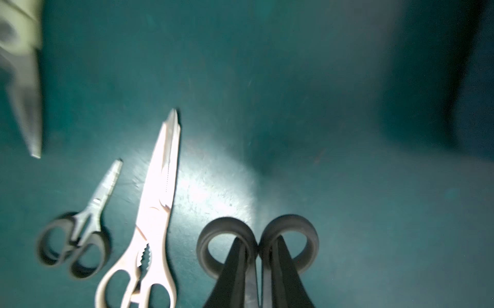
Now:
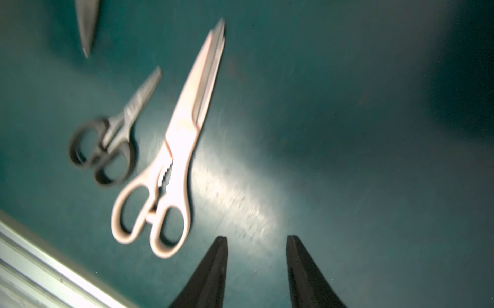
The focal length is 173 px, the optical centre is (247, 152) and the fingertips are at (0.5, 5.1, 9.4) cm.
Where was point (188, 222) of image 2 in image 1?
[174, 295]
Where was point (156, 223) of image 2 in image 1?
[142, 301]
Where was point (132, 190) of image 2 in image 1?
[111, 276]
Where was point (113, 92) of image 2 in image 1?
[73, 187]
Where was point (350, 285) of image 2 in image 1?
out of view
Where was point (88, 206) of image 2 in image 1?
[69, 297]
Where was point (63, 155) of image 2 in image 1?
[33, 257]
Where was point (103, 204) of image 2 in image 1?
[84, 294]
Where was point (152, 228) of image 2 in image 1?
[139, 306]
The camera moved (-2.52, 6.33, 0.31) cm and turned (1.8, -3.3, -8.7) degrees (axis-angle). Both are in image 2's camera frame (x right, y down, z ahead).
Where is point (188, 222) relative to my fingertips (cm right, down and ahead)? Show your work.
In image 1: (174, 295)
Lens distortion: small
With the camera's turn undone = (174, 295) rotated by (-1.8, 3.3, 8.7) degrees = (163, 288)
Disparity in y = 288 - 222 = 66 px
Pixels from centre = 288 - 152 = 136 px
Depth = (focal length * move down - pixels from centre * move ahead) / disparity = (173 * 6.33 - 136 * 0.31) / 66 = (1095.09 - 42.16) / 66 = 1052.93 / 66 = 16.0 cm
Right of the camera ~ -5.5 cm
Down from the camera ~ 6.1 cm
Offset = (right, down, depth) - fingertips = (-5.5, 6.1, 16.0) - (0.5, 5.1, 9.4) = (-6.0, 1.0, 6.6) cm
Between the fingers? no
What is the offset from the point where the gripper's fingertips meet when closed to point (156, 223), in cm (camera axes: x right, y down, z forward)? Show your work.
In image 1: (142, 301)
Lens distortion: small
With the camera's turn undone = (142, 301) rotated by (-1.8, 3.3, 8.7) degrees = (131, 288)
Disparity in y = 288 - 223 = 65 px
Pixels from centre = 288 - 152 = 136 px
Depth = (focal length * move down - pixels from centre * move ahead) / disparity = (173 * 6.33 - 136 * 0.31) / 65 = (1095.09 - 42.16) / 65 = 1052.93 / 65 = 16.2 cm
Right of the camera ~ -8.5 cm
Down from the camera ~ 6.2 cm
Offset = (right, down, depth) - fingertips = (-8.5, 6.2, 16.2) - (0.5, 5.1, 9.4) = (-9.0, 1.1, 6.8) cm
Between the fingers? no
